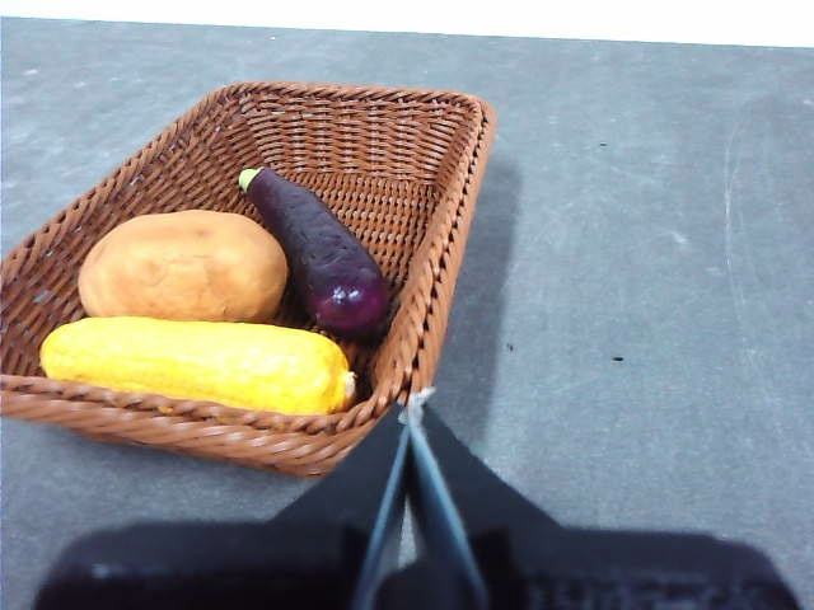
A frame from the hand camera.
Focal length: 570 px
| breadth of the purple vegetable (centimeters) | 3.3 |
| range the yellow corn cob at (x=270, y=367) to the basket at (x=394, y=158) (centimeters) | 22.7 |
| range to the potato (centimeters) | 24.1 |
| dist the potato at (x=193, y=263) to the purple vegetable at (x=337, y=276) (centimeters) | 6.0 |
